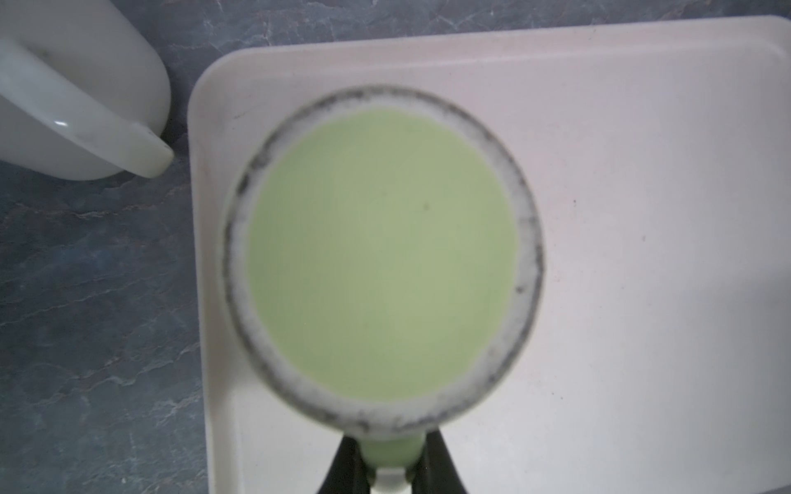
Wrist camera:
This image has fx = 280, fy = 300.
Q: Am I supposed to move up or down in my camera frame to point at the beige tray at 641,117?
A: up
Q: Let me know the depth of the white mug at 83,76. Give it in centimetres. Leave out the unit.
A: 10.4
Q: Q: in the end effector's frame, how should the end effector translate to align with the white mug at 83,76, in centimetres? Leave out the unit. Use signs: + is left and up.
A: (11.7, 9.6)
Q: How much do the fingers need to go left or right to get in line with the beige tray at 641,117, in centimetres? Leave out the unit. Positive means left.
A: -15.5
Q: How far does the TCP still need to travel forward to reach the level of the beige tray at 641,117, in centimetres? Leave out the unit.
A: 12.6
